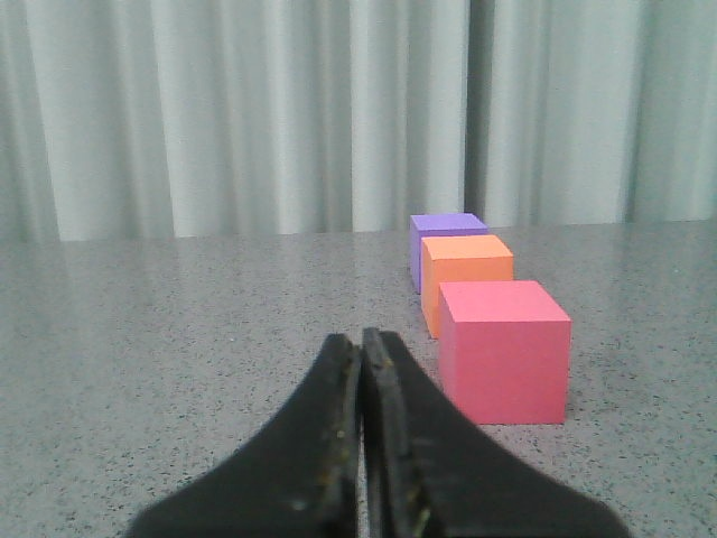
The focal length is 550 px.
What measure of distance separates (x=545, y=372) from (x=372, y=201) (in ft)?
1.46

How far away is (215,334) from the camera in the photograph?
42.1cm

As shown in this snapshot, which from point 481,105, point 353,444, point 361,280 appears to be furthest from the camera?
point 481,105

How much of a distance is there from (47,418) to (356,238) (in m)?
0.42

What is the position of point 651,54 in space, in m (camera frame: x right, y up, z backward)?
(0.369, 0.240, -0.701)

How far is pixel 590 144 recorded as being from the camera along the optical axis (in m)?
0.71

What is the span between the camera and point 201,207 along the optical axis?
71.1 cm

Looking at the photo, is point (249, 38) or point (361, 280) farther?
point (249, 38)

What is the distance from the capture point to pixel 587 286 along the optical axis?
500 mm

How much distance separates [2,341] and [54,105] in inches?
13.53

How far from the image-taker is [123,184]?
718 mm

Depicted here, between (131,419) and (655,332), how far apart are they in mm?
360

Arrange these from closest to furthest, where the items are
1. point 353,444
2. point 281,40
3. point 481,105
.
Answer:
point 353,444
point 281,40
point 481,105

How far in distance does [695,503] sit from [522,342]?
99 millimetres

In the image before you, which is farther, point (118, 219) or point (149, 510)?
point (118, 219)

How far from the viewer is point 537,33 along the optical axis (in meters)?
0.69

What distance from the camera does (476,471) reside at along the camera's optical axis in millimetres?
67

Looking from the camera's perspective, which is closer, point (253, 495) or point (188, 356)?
point (253, 495)

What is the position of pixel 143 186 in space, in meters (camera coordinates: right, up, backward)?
(-0.282, 0.075, -0.722)

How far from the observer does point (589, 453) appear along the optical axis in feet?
0.90

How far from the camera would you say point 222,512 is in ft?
0.18

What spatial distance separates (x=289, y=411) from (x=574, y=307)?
16.37 inches

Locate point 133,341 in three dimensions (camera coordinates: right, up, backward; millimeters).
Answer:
(-170, -73, -416)
